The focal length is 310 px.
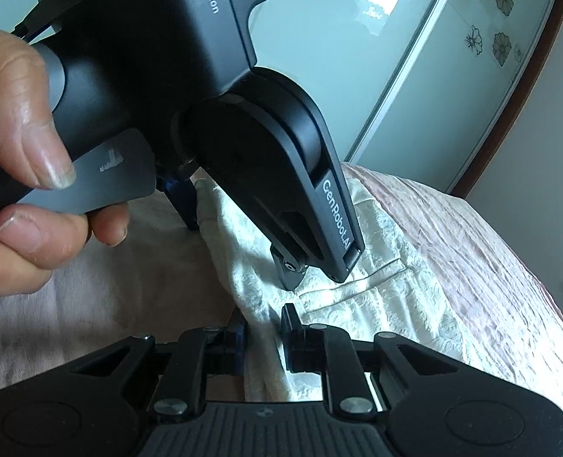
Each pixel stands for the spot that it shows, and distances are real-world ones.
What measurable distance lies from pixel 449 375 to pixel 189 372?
6.2 cm

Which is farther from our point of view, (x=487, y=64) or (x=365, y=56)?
(x=487, y=64)

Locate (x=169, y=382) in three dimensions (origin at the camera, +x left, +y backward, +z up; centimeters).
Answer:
(2.5, -6.2, -3.5)

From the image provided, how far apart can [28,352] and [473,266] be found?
0.529 metres

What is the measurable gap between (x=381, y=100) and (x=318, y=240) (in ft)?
2.843

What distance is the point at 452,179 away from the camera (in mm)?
1343

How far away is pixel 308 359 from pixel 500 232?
5.121ft

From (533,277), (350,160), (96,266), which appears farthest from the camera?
(350,160)

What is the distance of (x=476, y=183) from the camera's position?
54.03 inches

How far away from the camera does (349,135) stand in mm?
878

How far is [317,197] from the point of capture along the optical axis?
4.14 inches

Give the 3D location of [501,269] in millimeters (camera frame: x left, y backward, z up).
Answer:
(-411, -480, -70)

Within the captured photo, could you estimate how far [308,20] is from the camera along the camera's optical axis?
1.979 feet

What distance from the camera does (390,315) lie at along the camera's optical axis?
0.776 feet

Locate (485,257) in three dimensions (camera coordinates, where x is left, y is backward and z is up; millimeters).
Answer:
(-367, -480, -46)

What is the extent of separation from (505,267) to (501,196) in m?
1.017

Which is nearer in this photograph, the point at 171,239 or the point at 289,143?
the point at 289,143

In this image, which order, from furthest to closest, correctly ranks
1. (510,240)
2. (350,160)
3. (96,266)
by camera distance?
1. (510,240)
2. (350,160)
3. (96,266)

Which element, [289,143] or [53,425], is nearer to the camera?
[53,425]

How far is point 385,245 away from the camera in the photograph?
0.291 meters

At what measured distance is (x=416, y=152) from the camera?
108.3 cm

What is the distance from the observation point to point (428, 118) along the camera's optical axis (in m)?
0.992

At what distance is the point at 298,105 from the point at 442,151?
1.293 meters
